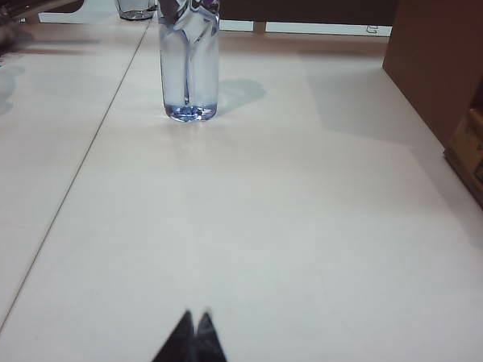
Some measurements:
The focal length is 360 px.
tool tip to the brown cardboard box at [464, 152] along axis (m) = 0.252
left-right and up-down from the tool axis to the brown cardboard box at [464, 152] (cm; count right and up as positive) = (22.5, -6.6)
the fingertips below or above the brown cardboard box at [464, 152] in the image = below
